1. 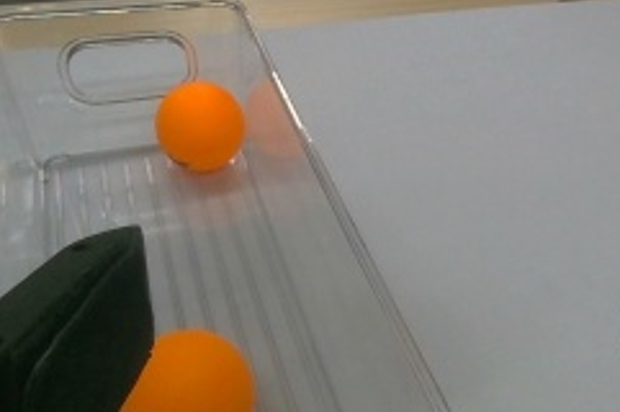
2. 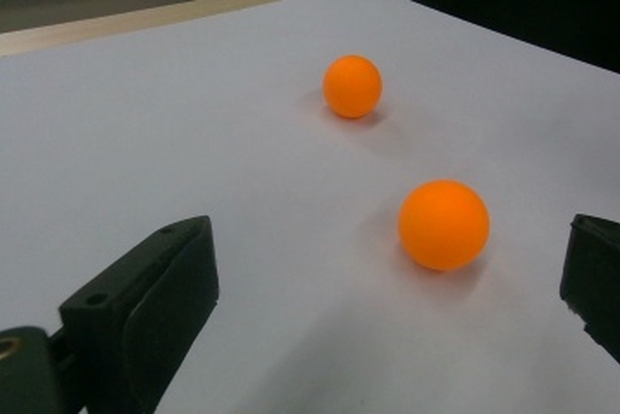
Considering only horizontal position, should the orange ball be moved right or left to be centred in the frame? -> Left.
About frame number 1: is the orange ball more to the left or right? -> Left.
